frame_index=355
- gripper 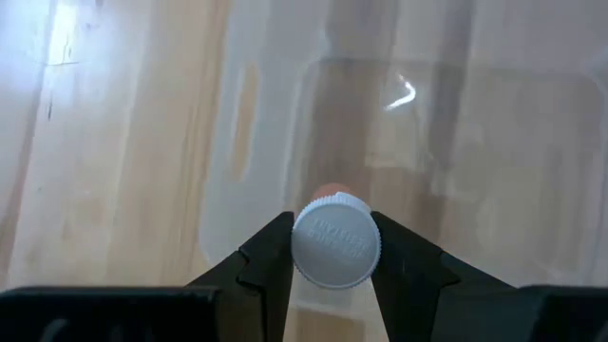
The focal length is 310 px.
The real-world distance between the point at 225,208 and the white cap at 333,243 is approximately six inches.
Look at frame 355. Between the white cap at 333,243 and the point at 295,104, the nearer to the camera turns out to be the white cap at 333,243.
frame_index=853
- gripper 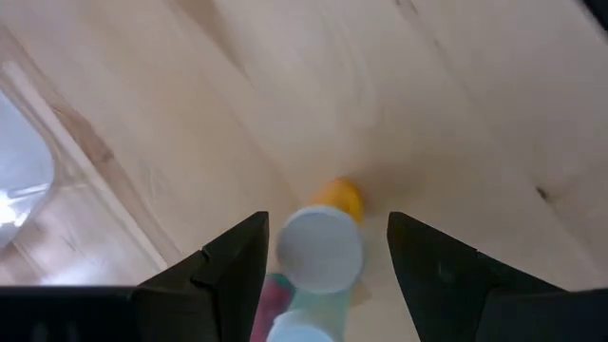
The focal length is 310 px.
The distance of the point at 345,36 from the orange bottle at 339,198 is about three inches.
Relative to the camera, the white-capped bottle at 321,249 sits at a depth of four inches.
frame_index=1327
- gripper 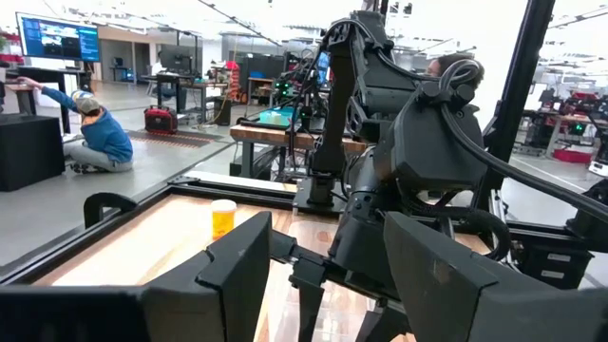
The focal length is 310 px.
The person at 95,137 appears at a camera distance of one hundred twenty-one inches.
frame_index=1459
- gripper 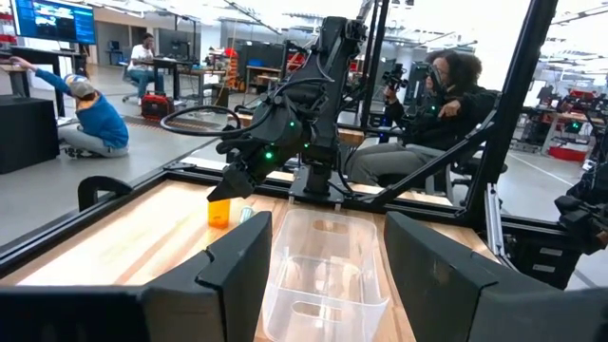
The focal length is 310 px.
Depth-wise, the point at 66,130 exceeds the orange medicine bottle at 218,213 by ninety-nine inches.
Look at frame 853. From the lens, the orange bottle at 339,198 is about five inches away.
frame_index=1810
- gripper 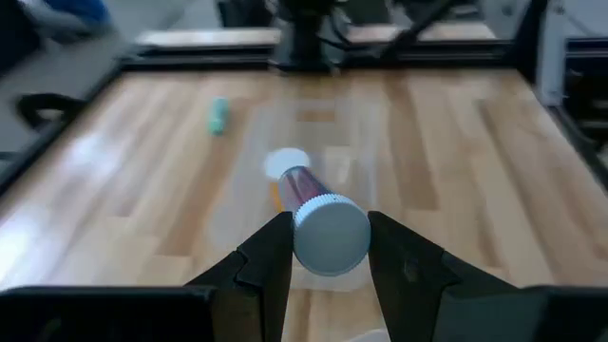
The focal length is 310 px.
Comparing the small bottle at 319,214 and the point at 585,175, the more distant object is the point at 585,175.
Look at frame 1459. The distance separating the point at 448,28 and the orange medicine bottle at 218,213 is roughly one hundred seventy-nine inches.
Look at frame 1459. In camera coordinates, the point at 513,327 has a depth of two inches.
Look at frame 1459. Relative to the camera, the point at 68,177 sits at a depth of one hundred seven inches.
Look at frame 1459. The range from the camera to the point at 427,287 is three inches.
